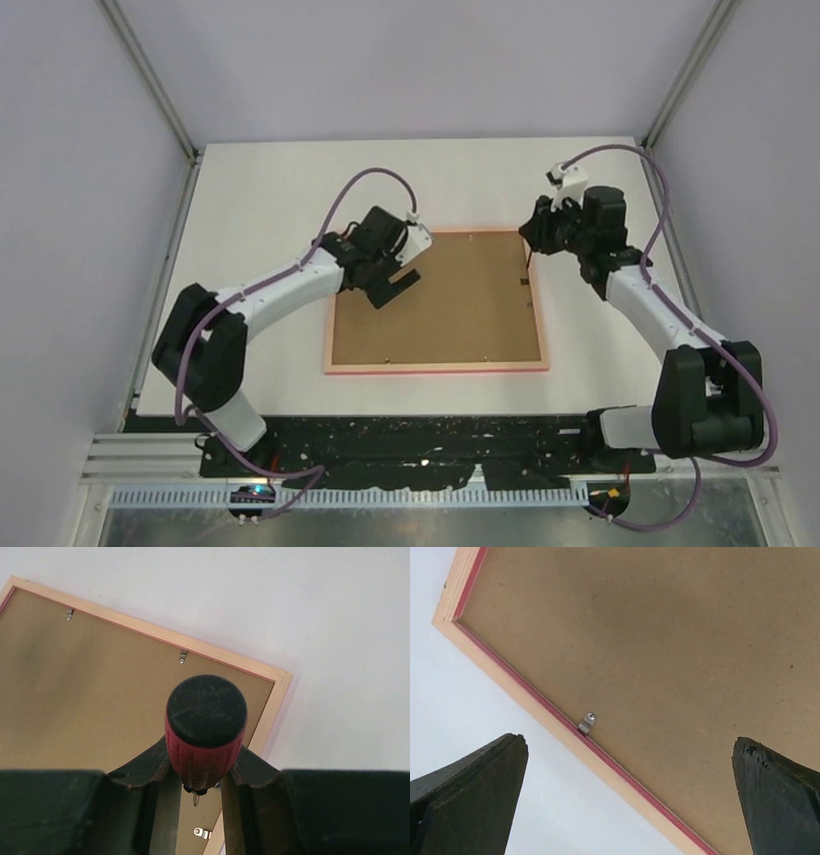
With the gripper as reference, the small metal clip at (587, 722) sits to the left.
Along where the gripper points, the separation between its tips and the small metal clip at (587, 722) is 6 centimeters.
